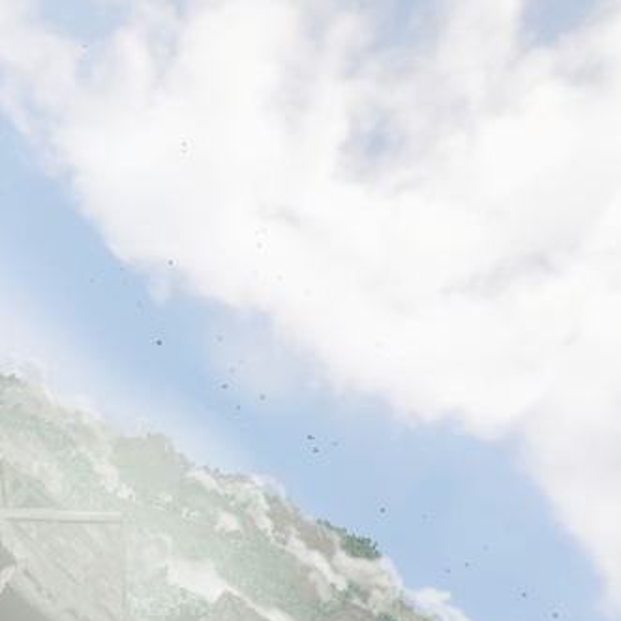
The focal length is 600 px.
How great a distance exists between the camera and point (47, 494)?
39.0 metres

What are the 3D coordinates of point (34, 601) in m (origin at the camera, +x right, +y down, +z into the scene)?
(-8.11, 8.56, 15.53)

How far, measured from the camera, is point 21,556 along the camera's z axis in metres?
15.3

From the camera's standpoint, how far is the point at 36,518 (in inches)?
711

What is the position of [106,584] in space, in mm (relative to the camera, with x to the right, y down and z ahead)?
(-7839, 10521, 20689)

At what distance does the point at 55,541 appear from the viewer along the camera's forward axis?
18840 mm

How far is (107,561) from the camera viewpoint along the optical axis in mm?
20701

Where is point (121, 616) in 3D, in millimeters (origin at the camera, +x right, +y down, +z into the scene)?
(-7534, 12190, 21367)

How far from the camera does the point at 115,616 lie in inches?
832

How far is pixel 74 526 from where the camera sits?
1942 centimetres

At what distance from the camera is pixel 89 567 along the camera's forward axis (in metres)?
20.0

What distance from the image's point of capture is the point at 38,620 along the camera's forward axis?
1789 centimetres
